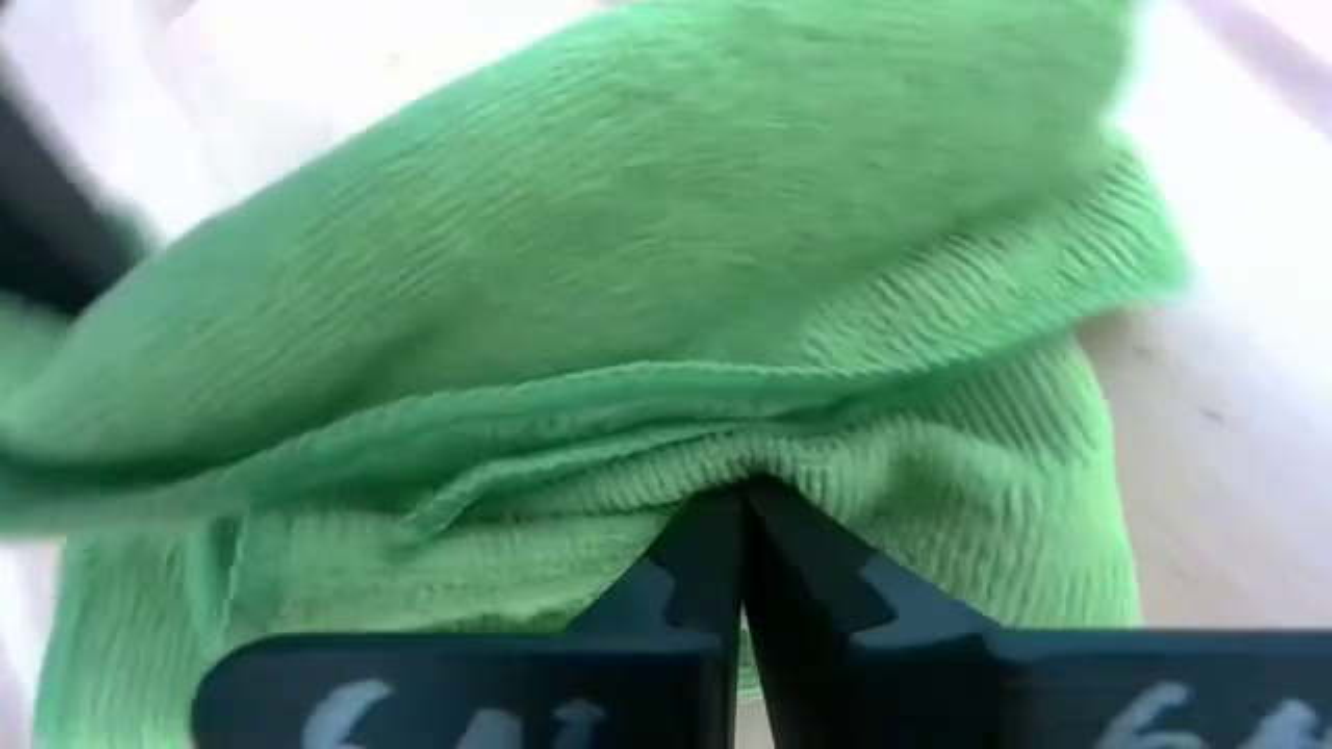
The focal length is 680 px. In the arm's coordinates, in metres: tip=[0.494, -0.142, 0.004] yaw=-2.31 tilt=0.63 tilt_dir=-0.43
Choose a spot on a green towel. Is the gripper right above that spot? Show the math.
Green towel: at (698, 462)
Where the gripper would land: (736, 501)
Gap right in the picture: about -0.003 m
Gap up in the picture: about 0.004 m
Picture right, in the arm's axes = (cos(yaw), sin(yaw)) = (cos(-2.31), sin(-2.31)) = (-0.674, -0.739)
Picture up, in the arm's axes = (-sin(yaw), cos(yaw)) = (0.739, -0.674)
Move = gap right * picture right + gap up * picture up = -0.003 * (-0.674, -0.739) + 0.004 * (0.739, -0.674) = (0.005, 0.000) m
Goal = tip + move = (0.494, -0.142) + (0.005, 0.000) = (0.499, -0.142) m
Length of the move = sqrt(0.005^2 + 0.000^2) = 0.005 m
Lined up (within 0.02 m)? 0.005 < 0.02, so yes
